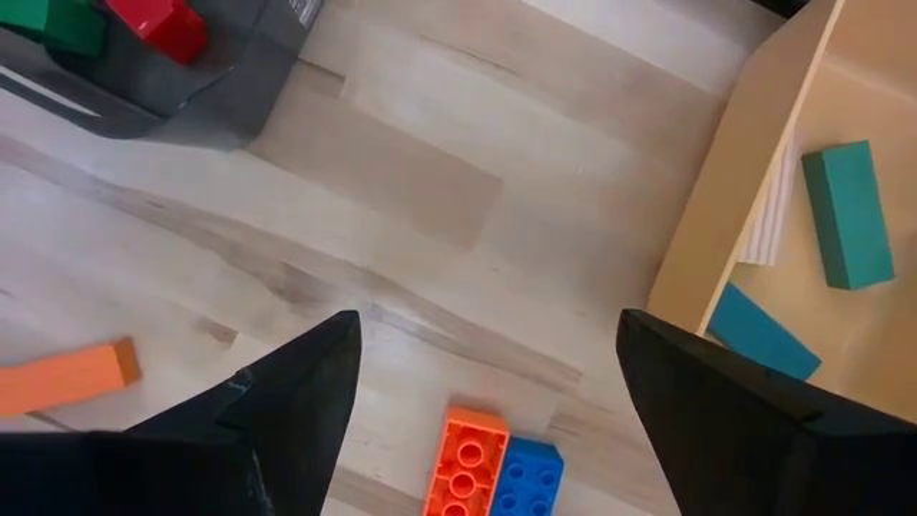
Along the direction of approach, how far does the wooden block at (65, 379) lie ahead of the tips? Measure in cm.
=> 10.1 cm
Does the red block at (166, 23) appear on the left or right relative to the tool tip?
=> left
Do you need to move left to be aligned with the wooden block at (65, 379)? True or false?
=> true
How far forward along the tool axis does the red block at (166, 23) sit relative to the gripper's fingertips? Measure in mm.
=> 134 mm
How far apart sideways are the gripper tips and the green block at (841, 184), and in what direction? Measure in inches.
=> right 7.2 in
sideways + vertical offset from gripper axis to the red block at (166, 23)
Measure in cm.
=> left 14.1 cm, up 8.1 cm
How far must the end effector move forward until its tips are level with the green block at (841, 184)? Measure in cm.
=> 13.3 cm
